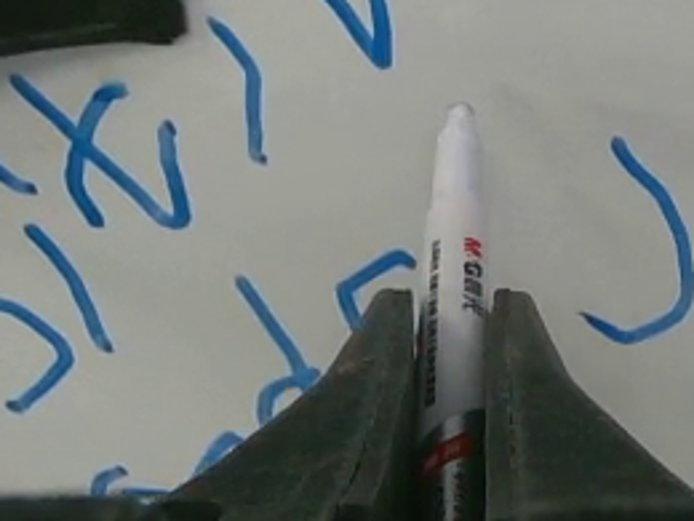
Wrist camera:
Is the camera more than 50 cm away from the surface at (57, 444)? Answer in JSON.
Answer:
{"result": false}
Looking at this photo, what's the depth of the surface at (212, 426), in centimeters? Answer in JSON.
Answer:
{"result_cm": 26.6}
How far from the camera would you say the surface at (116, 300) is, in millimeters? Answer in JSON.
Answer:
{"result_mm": 252}
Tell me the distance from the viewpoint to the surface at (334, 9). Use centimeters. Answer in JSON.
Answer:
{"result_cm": 21.3}
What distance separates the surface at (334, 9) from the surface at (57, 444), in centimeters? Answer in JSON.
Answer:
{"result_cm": 13.1}
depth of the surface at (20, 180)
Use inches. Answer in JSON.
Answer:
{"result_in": 9.4}
